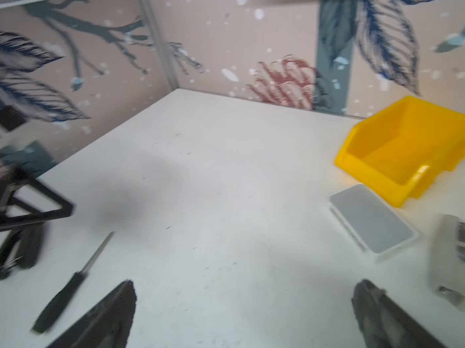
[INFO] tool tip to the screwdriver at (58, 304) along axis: 13 centimetres
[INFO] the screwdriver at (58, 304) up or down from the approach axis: down
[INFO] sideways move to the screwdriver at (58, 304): left: 26 centimetres
